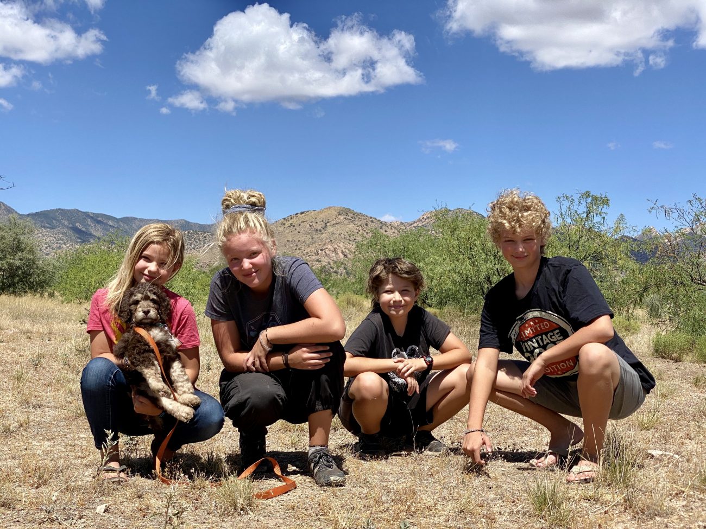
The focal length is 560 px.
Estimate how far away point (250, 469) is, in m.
3.184
